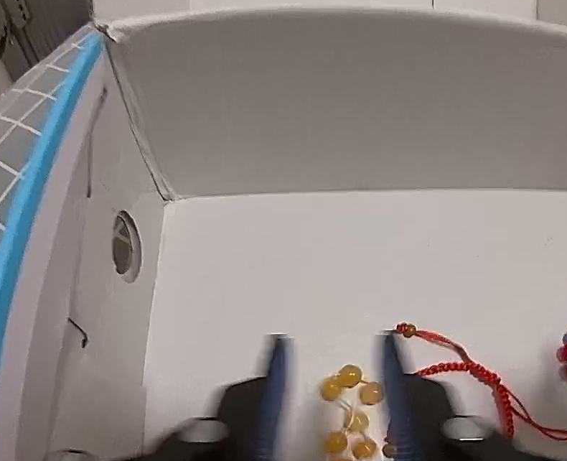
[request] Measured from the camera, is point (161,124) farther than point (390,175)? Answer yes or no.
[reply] No.
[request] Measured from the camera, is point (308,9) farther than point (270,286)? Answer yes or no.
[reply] No.
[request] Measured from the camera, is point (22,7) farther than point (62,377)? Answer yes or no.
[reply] Yes.
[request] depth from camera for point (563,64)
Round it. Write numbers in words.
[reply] Seventeen centimetres.
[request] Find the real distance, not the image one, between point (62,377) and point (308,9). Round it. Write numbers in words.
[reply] Sixteen centimetres.
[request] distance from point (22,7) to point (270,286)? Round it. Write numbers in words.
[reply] Fifty-five centimetres.
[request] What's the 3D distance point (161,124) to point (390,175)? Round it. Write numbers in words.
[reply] Thirteen centimetres.
